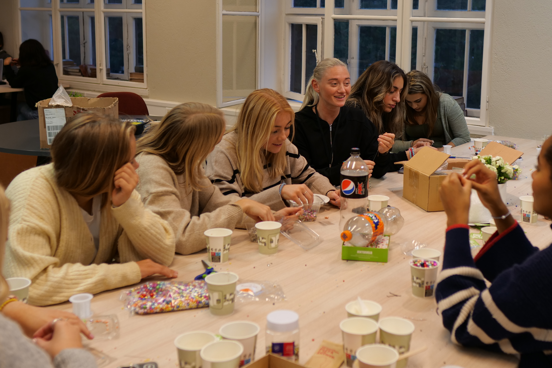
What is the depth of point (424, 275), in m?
1.732
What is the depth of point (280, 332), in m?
1.315
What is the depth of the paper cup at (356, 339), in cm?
139.0
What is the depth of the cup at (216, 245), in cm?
190.2
